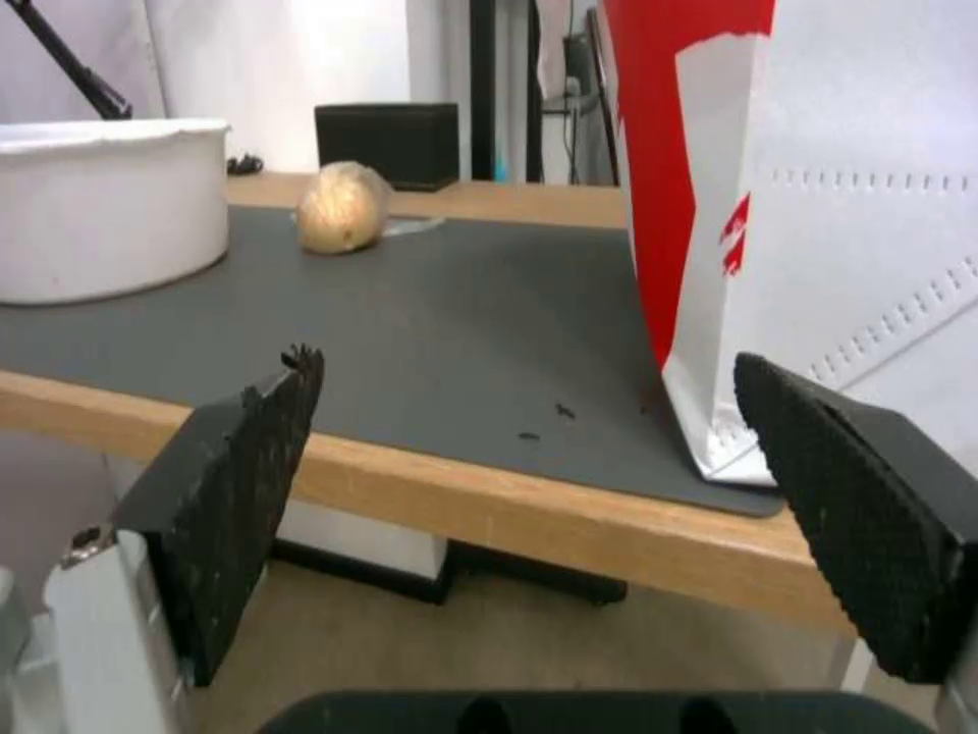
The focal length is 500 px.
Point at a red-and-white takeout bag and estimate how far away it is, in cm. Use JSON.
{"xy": [814, 226], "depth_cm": 19.2}
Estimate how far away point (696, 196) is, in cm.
20.7
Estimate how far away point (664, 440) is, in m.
0.258
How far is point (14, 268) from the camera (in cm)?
38.3
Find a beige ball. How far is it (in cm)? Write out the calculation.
Position in the image: (340, 205)
Edges: (296, 207), (389, 207)
Size in pixels = 389 − 296 = 93 px
Physical size ≈ 9.2 cm
Distance from the camera = focal length × physical size / size in pixels = 500 × 9.2 / 93 = 49.5 cm
